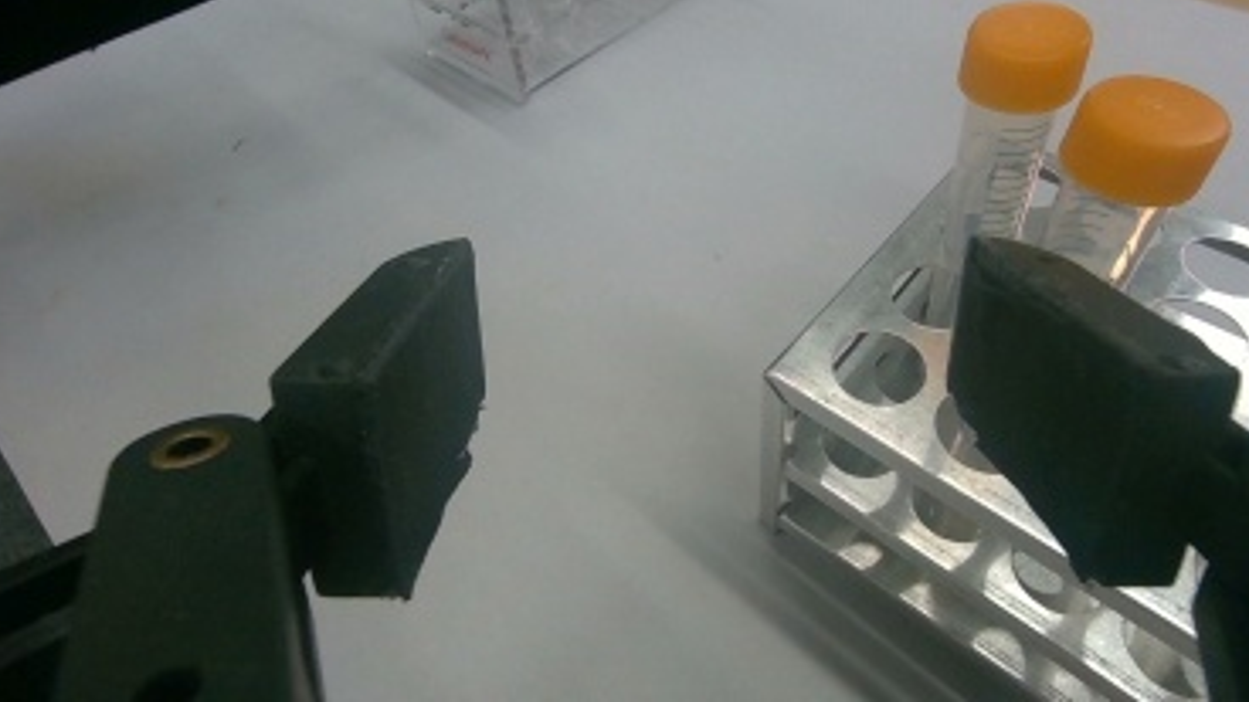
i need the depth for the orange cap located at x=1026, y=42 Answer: 12.9 centimeters
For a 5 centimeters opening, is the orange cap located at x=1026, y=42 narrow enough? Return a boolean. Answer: true
